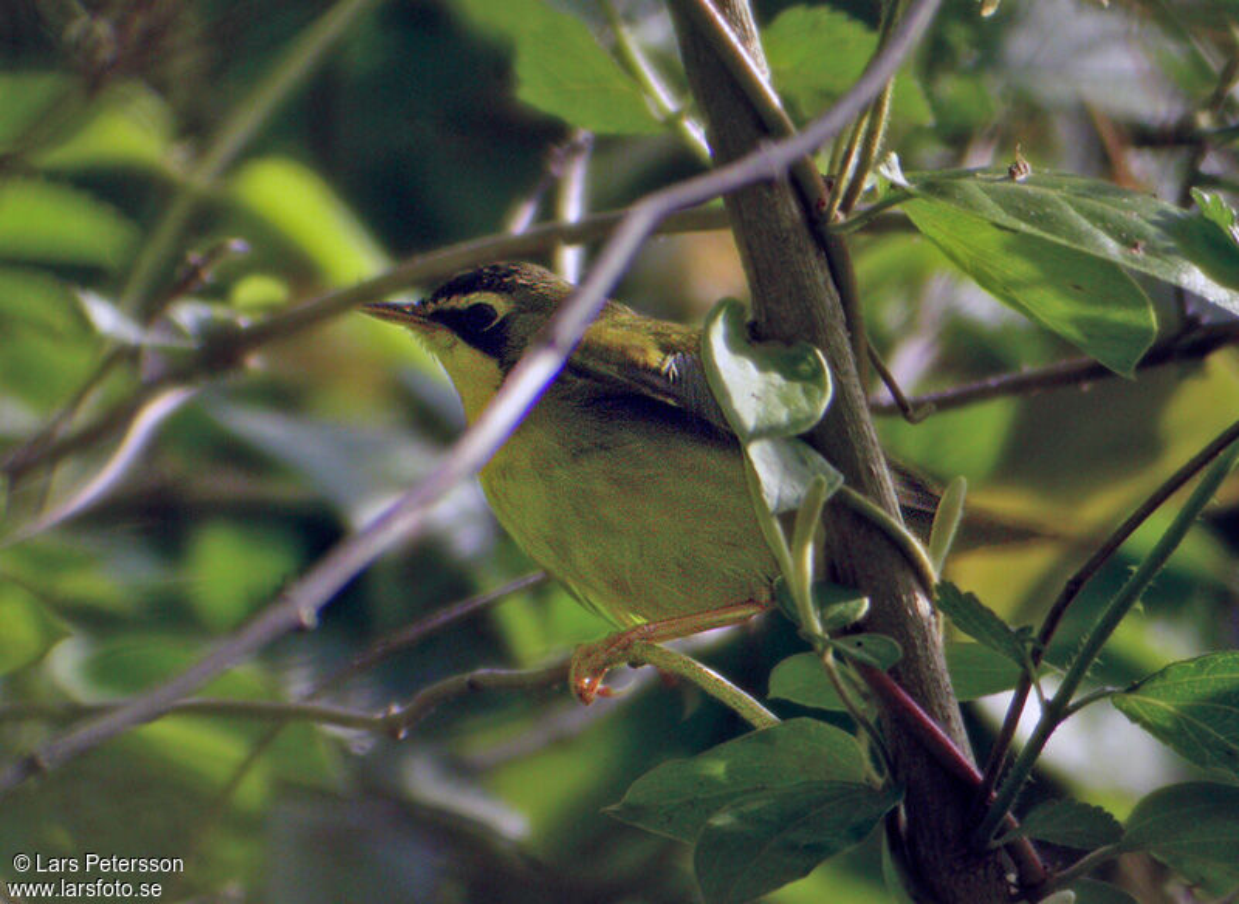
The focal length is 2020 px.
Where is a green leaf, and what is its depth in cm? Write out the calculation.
Location: (737, 774)
Edges: (607, 811), (852, 740)
Span in pixels = sqrt((852 - 607)^2 + (811 - 740)^2) = 255 px
Physical span ≈ 3.5 cm
Depth = focal length * physical span / span in pixels = 2020 * 3.5 / 255 = 27.7 cm
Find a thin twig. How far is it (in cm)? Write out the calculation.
Location: (948, 762)
Edges: (863, 663), (1044, 881)
Span in pixels = sqrt((1044 - 863)^2 + (881 - 663)^2) = 283 px
Physical span ≈ 3.9 cm
Depth = focal length * physical span / span in pixels = 2020 * 3.9 / 283 = 27.8 cm
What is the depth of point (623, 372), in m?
0.383
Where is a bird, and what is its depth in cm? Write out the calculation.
Location: (606, 460)
Edges: (473, 271), (720, 624)
Span in pixels = sqrt((720 - 473)^2 + (624 - 271)^2) = 431 px
Physical span ≈ 8.1 cm
Depth = focal length * physical span / span in pixels = 2020 * 8.1 / 431 = 38.0 cm
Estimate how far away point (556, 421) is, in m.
0.387
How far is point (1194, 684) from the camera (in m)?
0.272
